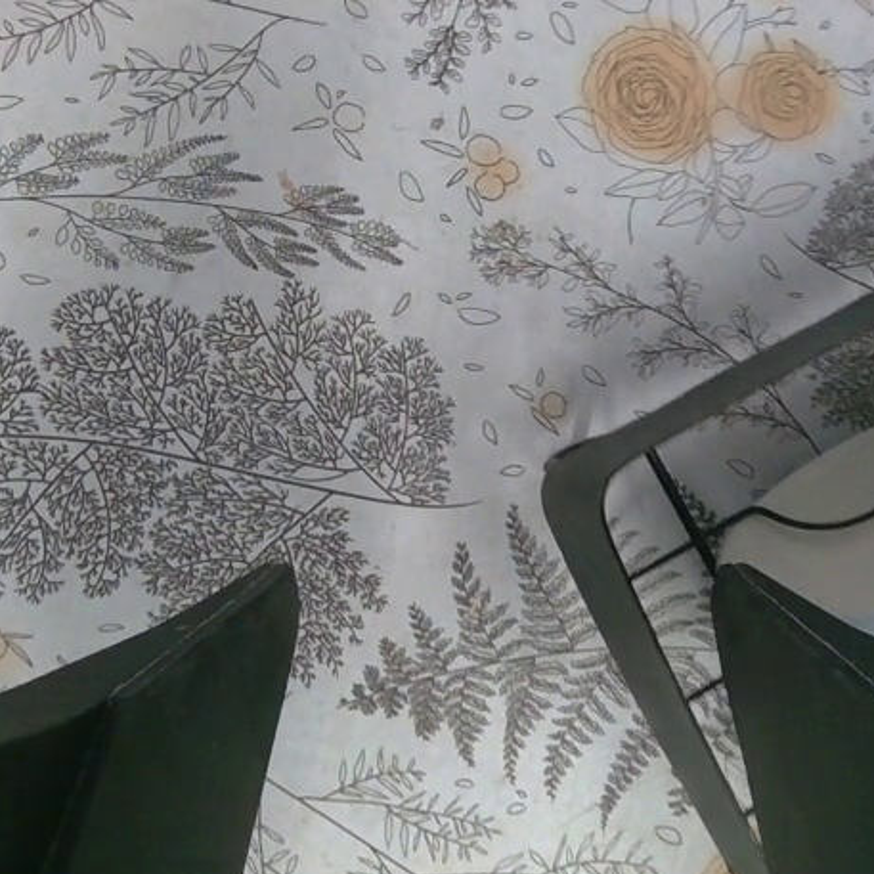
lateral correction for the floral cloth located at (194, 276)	Left.
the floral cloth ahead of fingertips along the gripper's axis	93mm.
